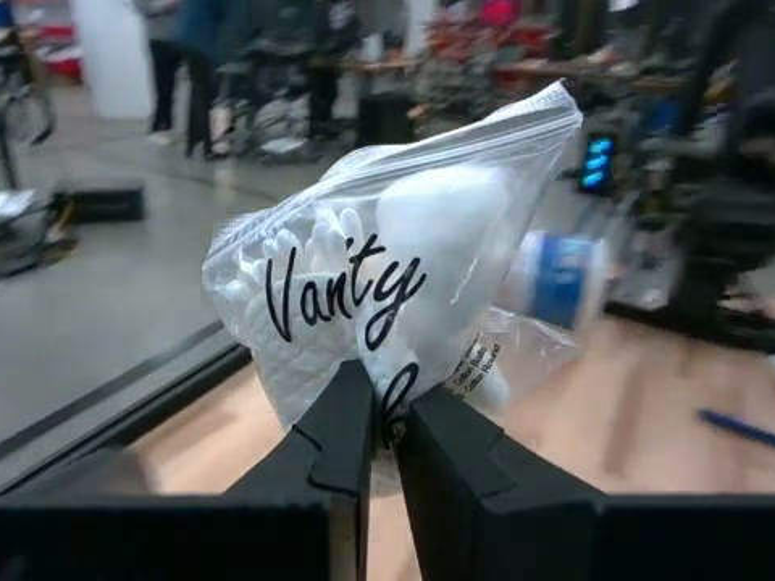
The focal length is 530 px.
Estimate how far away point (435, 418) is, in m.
0.08
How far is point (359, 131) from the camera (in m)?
4.38
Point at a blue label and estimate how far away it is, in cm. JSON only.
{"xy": [564, 259], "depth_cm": 53.6}
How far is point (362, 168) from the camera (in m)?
0.12
